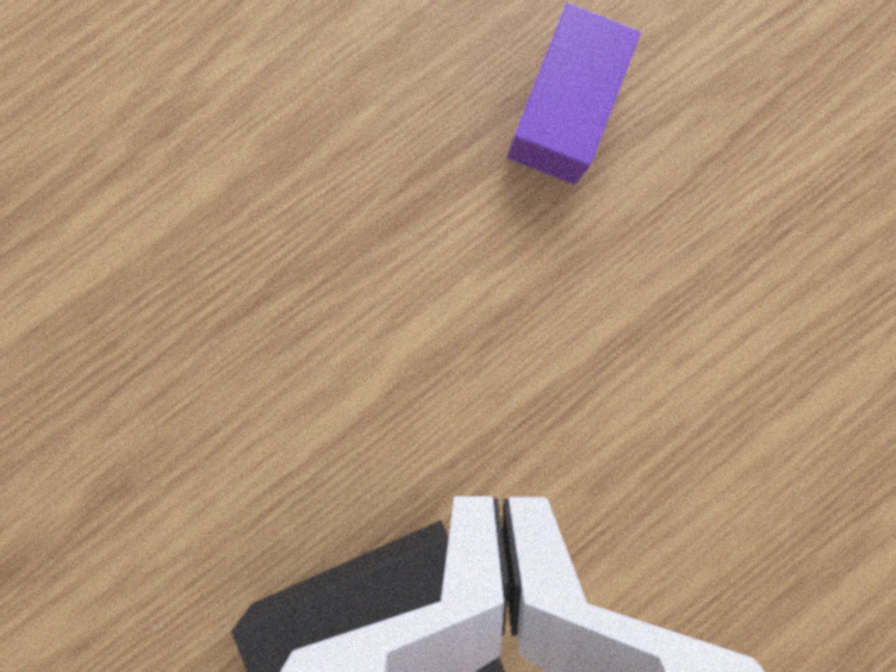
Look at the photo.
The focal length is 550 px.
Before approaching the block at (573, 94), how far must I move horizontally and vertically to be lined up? Right: 3.2 cm; up: 7.8 cm
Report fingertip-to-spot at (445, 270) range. 11.8 cm
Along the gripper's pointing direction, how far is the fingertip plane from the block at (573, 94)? 12.2 cm
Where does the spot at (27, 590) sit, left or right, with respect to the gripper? Left
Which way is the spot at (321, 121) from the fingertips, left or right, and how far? Left: 5.8 cm
